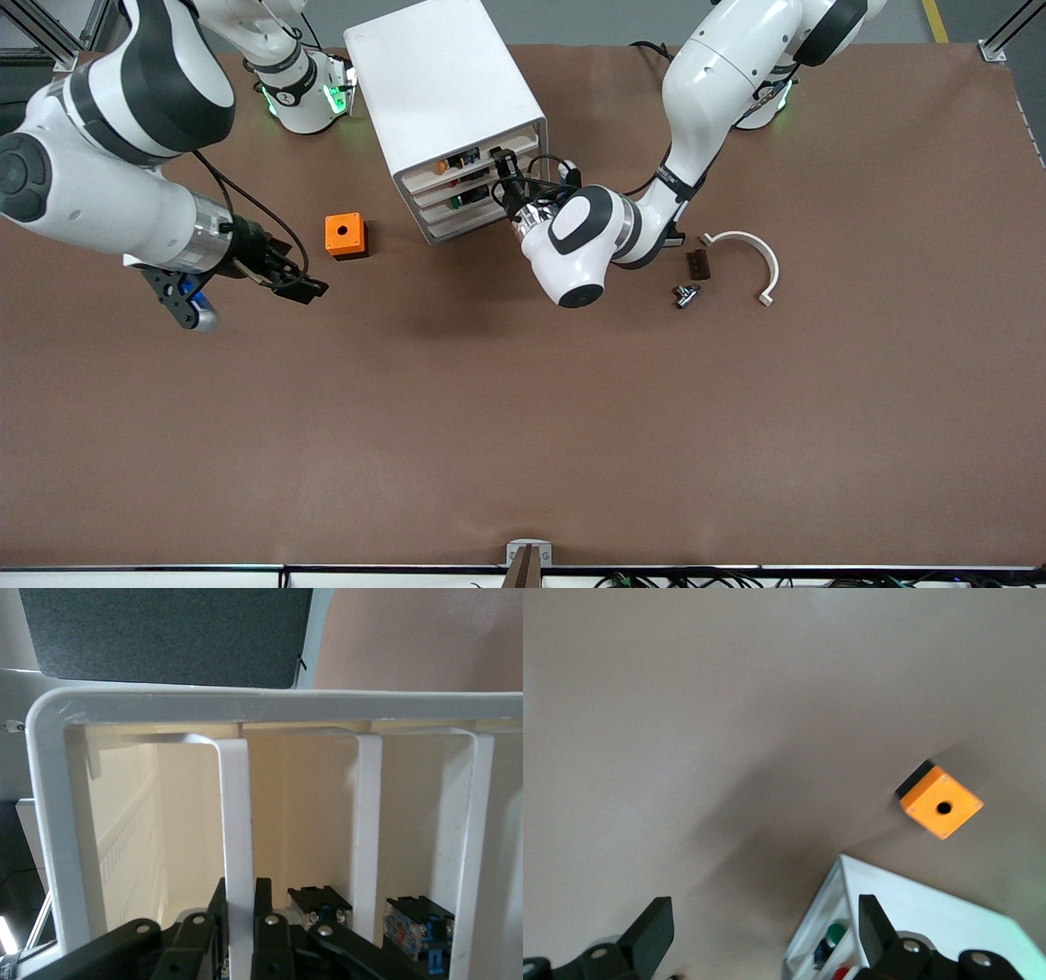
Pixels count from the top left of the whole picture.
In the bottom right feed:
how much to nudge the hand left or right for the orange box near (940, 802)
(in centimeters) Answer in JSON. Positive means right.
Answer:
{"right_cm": 22.4}
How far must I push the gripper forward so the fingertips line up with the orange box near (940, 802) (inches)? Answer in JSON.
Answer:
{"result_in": 10.6}
